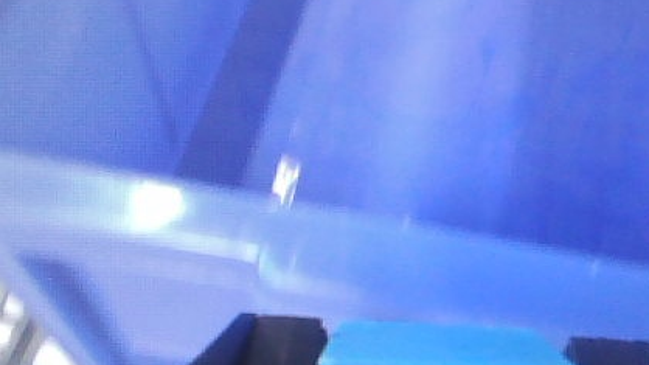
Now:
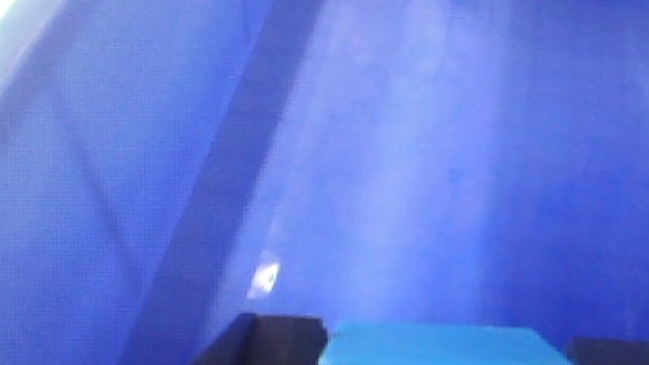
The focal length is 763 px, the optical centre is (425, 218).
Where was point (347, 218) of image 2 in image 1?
[378, 89]
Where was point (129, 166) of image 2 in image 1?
[164, 12]
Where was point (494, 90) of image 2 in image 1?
out of view
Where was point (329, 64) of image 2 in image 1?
out of view
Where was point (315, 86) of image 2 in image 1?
out of view
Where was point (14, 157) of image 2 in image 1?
out of view
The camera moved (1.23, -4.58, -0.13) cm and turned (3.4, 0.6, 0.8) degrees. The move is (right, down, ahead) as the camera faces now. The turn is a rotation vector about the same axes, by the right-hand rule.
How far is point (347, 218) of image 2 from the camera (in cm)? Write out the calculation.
Same point in image 1: (378, 89)
Lens distortion: small
Corrected for the turn = (378, 89) rotated by (-3.4, -0.6, -0.8) degrees = (369, 136)
Disparity in y = 136 − 218 = -82 px
Pixels from centre = 136 − 218 = -82 px
Depth = (focal length × move down − pixels from centre × move ahead) / disparity = (763 × (-4.58) − (-82) × (-0.13)) / (-82) = (-3494.54 − 10.66) / (-82) = -3505.2 / (-82) = 42.7 cm
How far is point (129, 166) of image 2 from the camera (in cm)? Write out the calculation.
Same point in image 1: (164, 12)
Lens distortion: small
Corrected for the turn = (164, 12) rotated by (-3.4, -0.6, -0.8) degrees = (156, 63)
Disparity in y = 63 − 166 = -103 px
Pixels from centre = 63 − 218 = -155 px
Depth = (focal length × move down − pixels from centre × move ahead) / disparity = (763 × (-4.58) − (-155) × (-0.13)) / (-103) = (-3494.54 − 20.15) / (-103) = -3514.69 / (-103) = 34.1 cm
